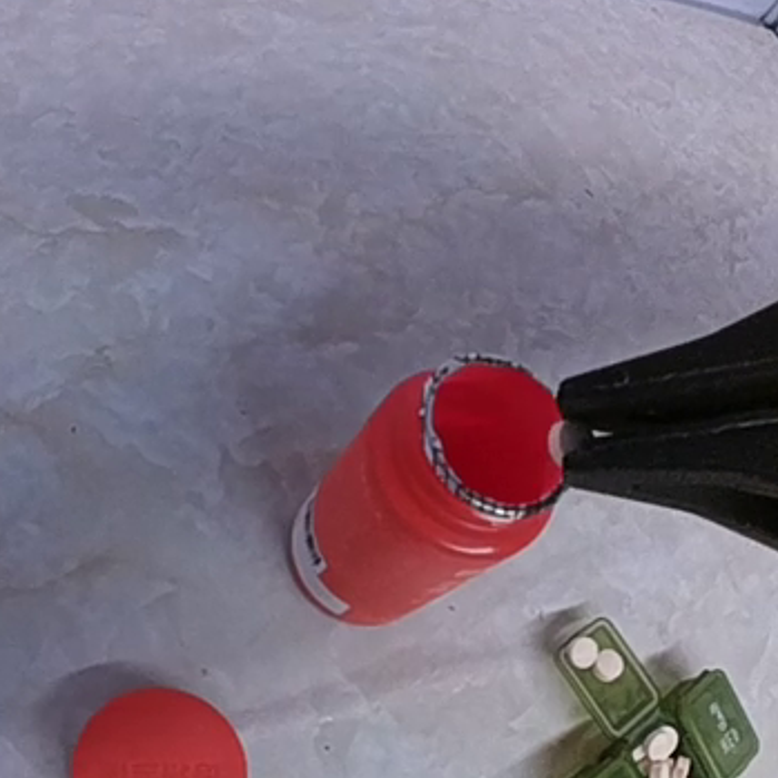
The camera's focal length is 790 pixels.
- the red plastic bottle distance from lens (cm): 17
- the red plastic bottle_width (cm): 5
